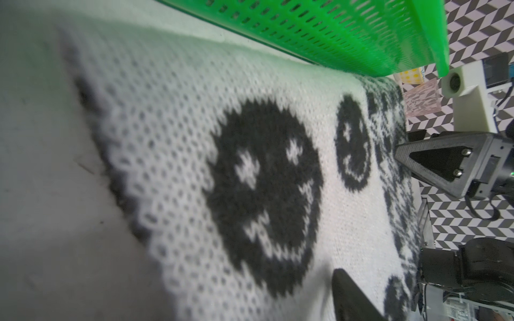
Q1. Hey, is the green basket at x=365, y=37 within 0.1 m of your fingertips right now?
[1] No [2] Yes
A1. 1

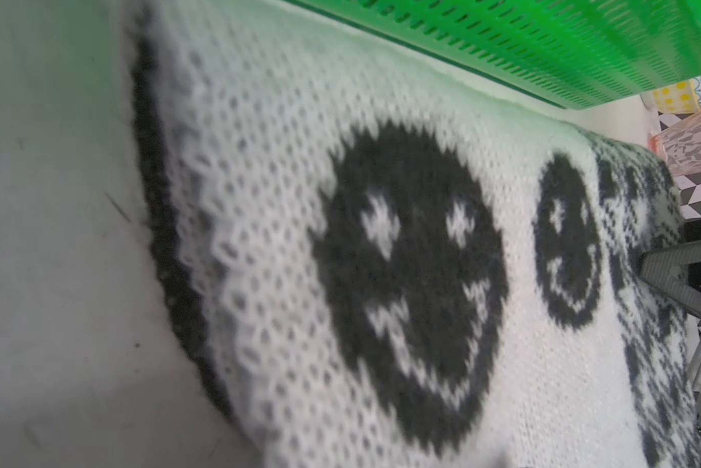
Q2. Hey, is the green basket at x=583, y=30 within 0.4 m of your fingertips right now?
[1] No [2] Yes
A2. 2

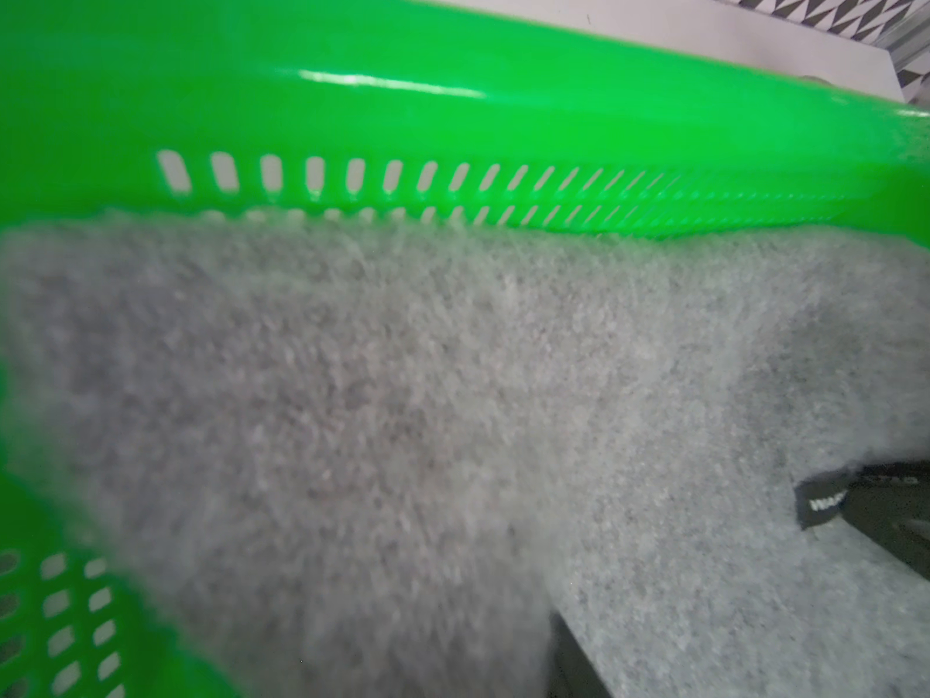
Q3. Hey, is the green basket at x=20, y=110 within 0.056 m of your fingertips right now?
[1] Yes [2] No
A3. 2

